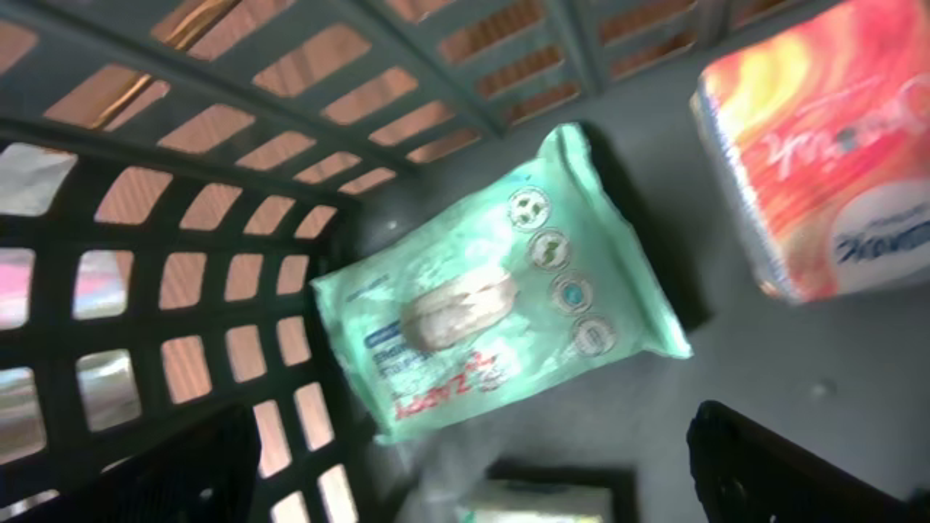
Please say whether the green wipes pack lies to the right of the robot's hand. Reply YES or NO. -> YES
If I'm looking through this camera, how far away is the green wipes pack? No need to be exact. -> ~6 inches
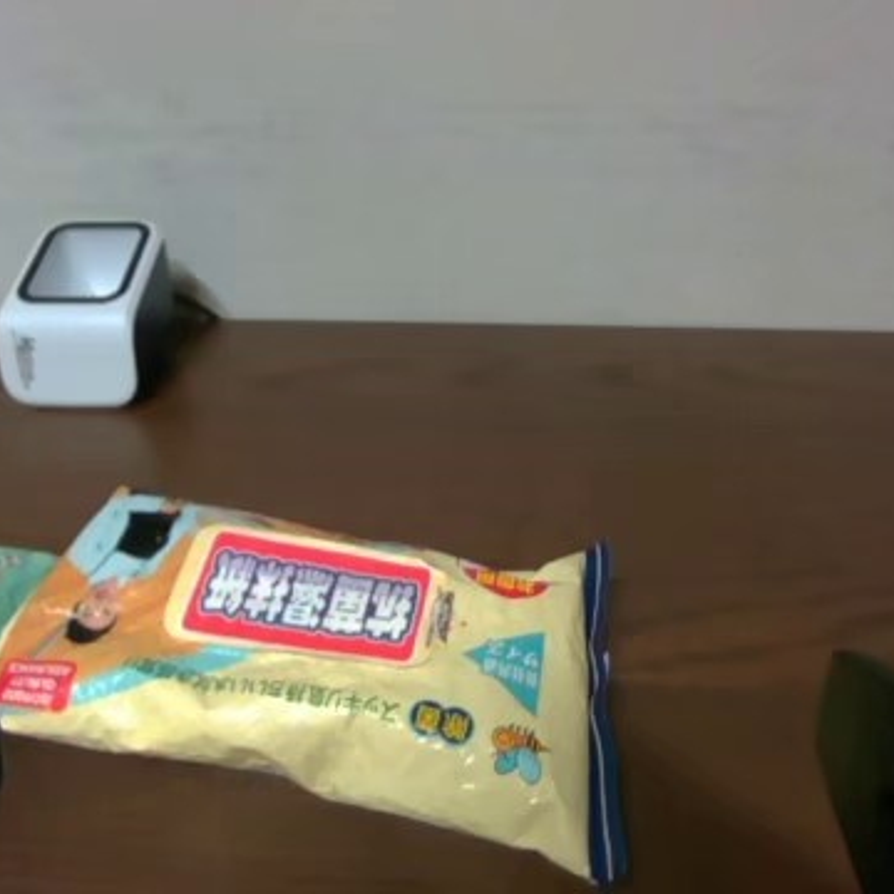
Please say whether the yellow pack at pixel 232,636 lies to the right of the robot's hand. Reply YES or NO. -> NO
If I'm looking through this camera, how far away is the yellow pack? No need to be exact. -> ~11 inches
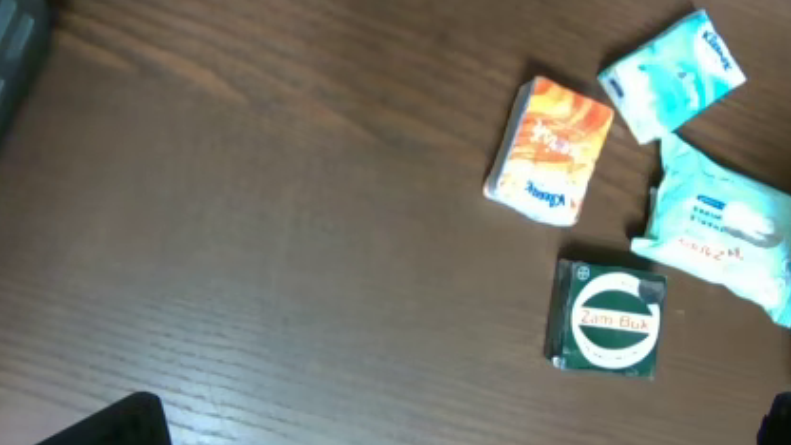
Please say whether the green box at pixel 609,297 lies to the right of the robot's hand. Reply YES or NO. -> YES
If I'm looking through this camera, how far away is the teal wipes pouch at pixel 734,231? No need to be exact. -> ~15 inches
